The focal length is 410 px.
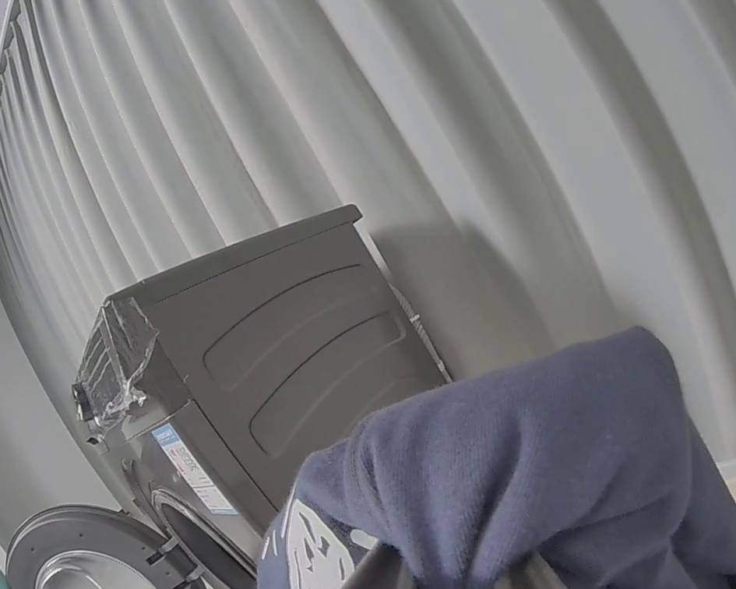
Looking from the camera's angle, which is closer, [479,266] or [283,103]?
[479,266]

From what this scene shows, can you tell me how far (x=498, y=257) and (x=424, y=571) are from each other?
0.651m

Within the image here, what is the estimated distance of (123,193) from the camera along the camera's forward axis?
124.6 centimetres

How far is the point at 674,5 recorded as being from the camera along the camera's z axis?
1.241 feet

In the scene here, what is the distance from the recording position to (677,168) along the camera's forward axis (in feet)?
1.615

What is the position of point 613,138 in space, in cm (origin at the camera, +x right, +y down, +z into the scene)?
(34.4, -23.0, 49.1)

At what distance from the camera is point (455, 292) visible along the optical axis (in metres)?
0.761

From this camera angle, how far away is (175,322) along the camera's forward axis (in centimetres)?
39.3

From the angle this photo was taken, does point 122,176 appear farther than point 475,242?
Yes

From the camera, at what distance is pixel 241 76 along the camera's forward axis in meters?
0.864

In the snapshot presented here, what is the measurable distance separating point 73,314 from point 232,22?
1.847 meters

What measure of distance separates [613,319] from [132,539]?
99.2 centimetres

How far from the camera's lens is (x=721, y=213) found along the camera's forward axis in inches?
18.81

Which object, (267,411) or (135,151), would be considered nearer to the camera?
(267,411)

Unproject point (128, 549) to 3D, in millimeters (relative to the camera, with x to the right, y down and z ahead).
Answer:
(-474, 473, 648)

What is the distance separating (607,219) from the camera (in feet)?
1.923

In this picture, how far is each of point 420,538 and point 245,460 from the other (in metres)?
0.358
